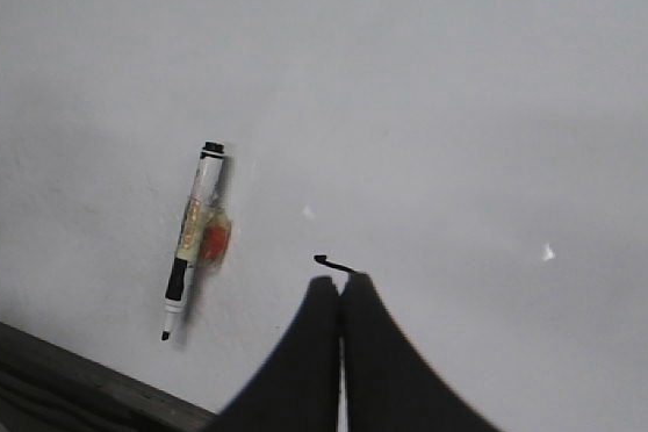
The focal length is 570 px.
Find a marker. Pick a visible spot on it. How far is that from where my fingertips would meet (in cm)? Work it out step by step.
Where the fingertips would meet: pixel (343, 317), depth ≈ 11.7 cm
Marker: pixel (202, 198), depth ≈ 37.9 cm
Ahead = object depth − fingertip depth = 37.9 − 11.7 = 26.2 cm
Right of the fingertips ≈ -9.2 cm
Down from the fingertips ≈ -0.9 cm
Straight-line distance = √(ahead² + right² + down²) = √(26.2² + (-9.2)² + (-0.9)²) = 27.8 cm
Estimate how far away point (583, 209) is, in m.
0.292
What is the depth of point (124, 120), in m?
0.453
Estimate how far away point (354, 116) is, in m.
0.356
